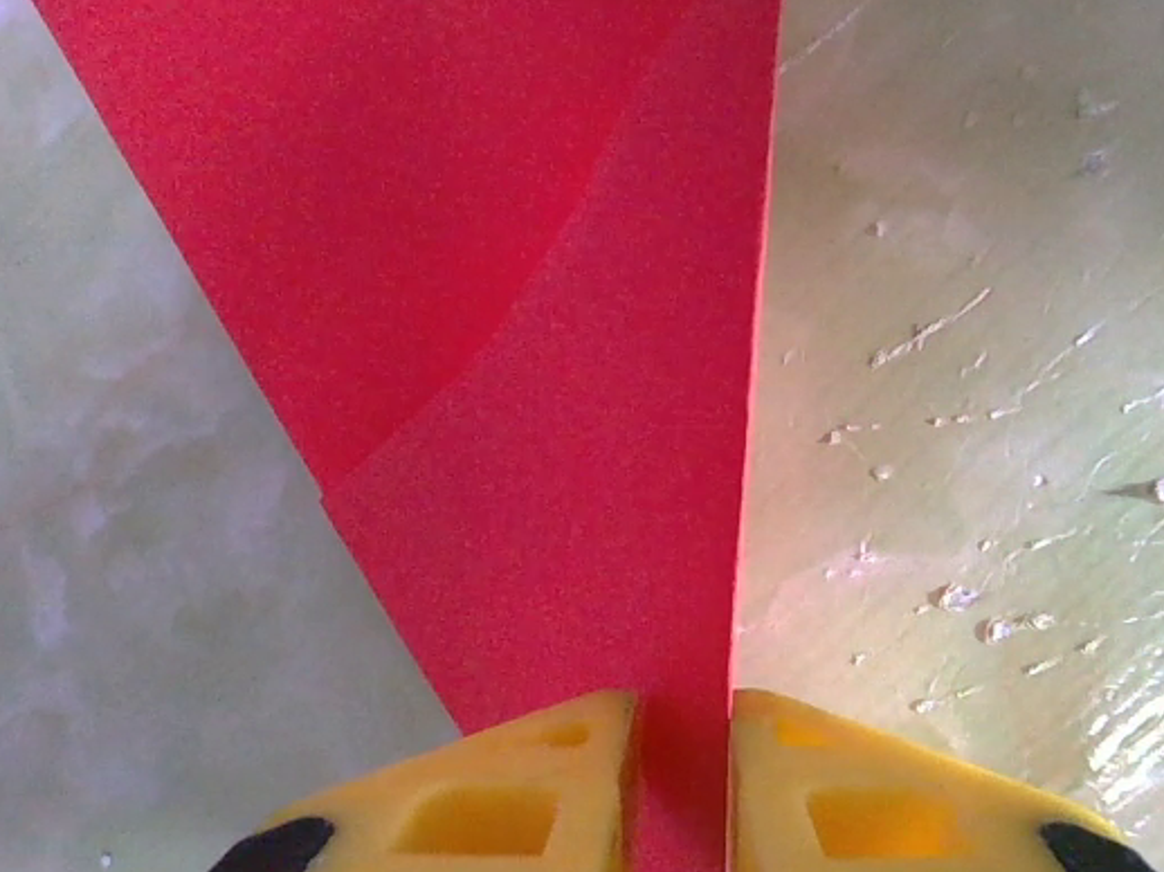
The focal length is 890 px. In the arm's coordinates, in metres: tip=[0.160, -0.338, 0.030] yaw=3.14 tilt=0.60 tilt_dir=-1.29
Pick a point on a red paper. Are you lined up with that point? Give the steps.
Red paper: pixel (437, 117)
Spot straight below the gripper: (696, 658)
Gap right in the image ~ -0.036 m
Gap up in the image ~ 0.069 m
Image right, in the arm's axes = (cos(yaw), sin(yaw)) = (cos(3.14), sin(3.14)) = (-1.000, 0.002)
Image up, in the arm's axes = (-sin(yaw), cos(yaw)) = (-0.002, -1.000)
Move = gap right * image right + gap up * image up = -0.036 * (-1.000, 0.002) + 0.069 * (-0.002, -1.000) = (0.036, -0.069) m
Goal = tip + move = (0.160, -0.338) + (0.036, -0.069) = (0.196, -0.407) m
Distance to move = sqrt(0.036**2 + (-0.069)**2) = 0.078 m
Lined up (within 0.02 m)? 0.078 >= 0.02, so no
